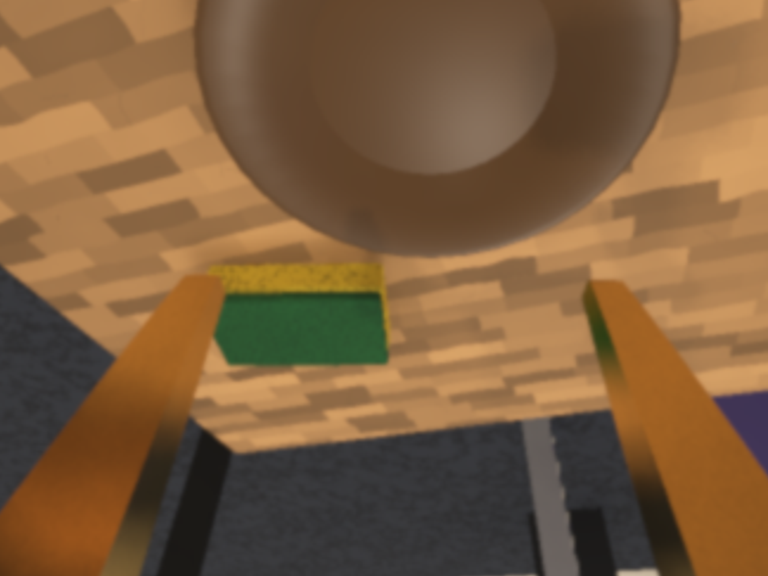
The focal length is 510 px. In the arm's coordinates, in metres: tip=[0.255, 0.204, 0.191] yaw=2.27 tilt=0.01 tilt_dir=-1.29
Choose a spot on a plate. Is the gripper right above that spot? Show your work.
Plate: at (437, 32)
Going straight down, the gripper lands at: (409, 74)
Offset right in the image ~ 0.009 m
Offset up in the image ~ 0.016 m
Image right, in the arm's axes = (cos(yaw), sin(yaw)) = (cos(2.27), sin(2.27)) = (-0.644, 0.765)
Image up, in the arm's axes = (-sin(yaw), cos(yaw)) = (-0.765, -0.644)
Move = offset right * image right + offset up * image up = 0.009 * (-0.644, 0.765) + 0.016 * (-0.765, -0.644) = (-0.018, -0.003) m
New position = tip + move = (0.255, 0.204) + (-0.018, -0.003) = (0.237, 0.201) m
Length of the move = sqrt((-0.018)**2 + (-0.003)**2) = 0.018 m
Lined up (within 0.02 m)? 0.018 < 0.02, so yes
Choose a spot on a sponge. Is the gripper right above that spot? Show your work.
Sponge: at (304, 314)
Going straight down, the gripper lands at: (409, 74)
Offset right in the image ~ -0.048 m
Offset up in the image ~ -0.114 m
Image right, in the arm's axes = (cos(yaw), sin(yaw)) = (cos(2.27), sin(2.27)) = (-0.644, 0.765)
Image up, in the arm's axes = (-sin(yaw), cos(yaw)) = (-0.765, -0.644)
Move = offset right * image right + offset up * image up = -0.048 * (-0.644, 0.765) + (-0.114) * (-0.765, -0.644) = (0.118, 0.037) m
New position = tip + move = (0.255, 0.204) + (0.118, 0.037) = (0.373, 0.241) m
Length of the move = sqrt(0.118**2 + 0.037**2) = 0.124 m
Lined up (within 0.02 m)? 0.124 >= 0.02, so no
